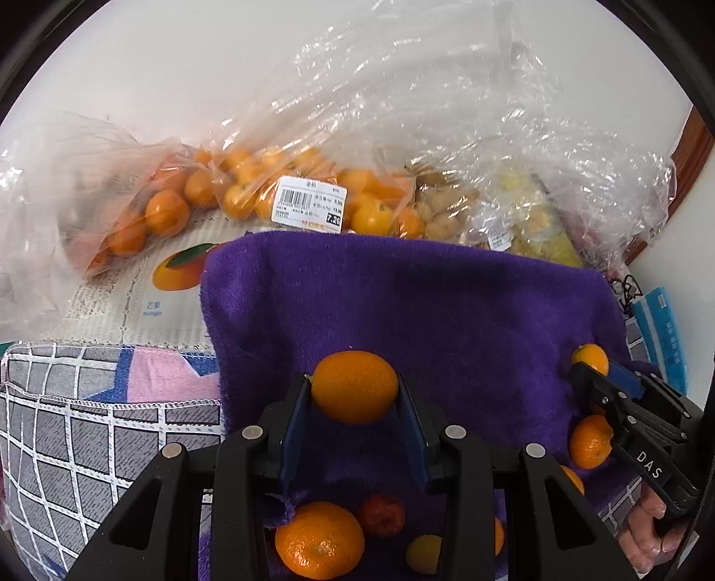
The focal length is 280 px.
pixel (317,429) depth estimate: 14 centimetres
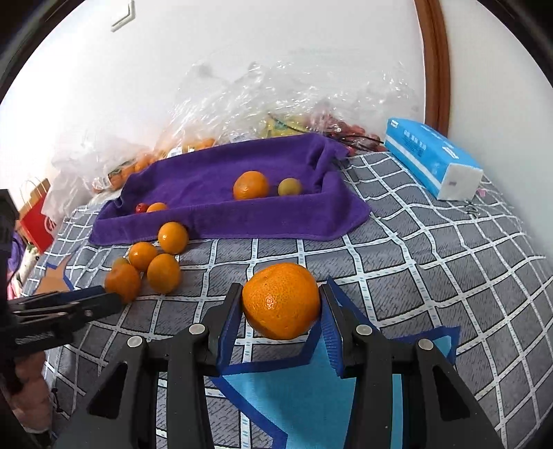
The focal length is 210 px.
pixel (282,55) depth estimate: 36 centimetres
